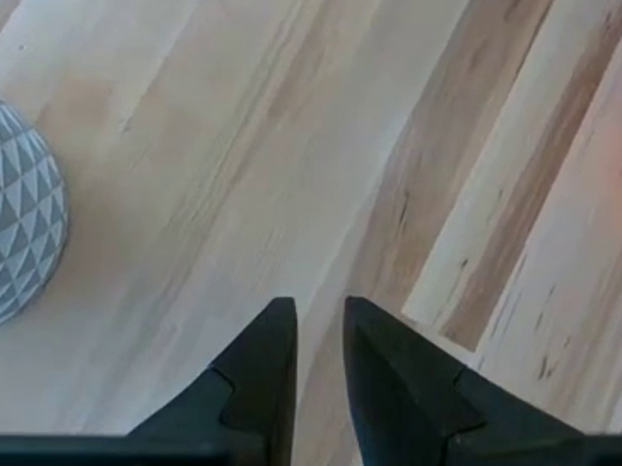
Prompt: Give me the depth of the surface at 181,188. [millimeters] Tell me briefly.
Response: The range from the camera to the surface at 181,188 is 295mm.

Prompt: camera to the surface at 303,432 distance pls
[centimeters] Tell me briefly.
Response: Relative to the camera, the surface at 303,432 sits at a depth of 28.7cm.

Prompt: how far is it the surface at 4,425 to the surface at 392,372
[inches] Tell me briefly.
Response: The distance of the surface at 4,425 from the surface at 392,372 is about 10.6in.

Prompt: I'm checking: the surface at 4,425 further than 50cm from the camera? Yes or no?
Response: No.

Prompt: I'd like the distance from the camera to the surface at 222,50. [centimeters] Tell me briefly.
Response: Measured from the camera, the surface at 222,50 is 30.7cm away.

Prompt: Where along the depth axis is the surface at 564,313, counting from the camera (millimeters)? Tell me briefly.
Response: In camera coordinates, the surface at 564,313 has a depth of 309mm.

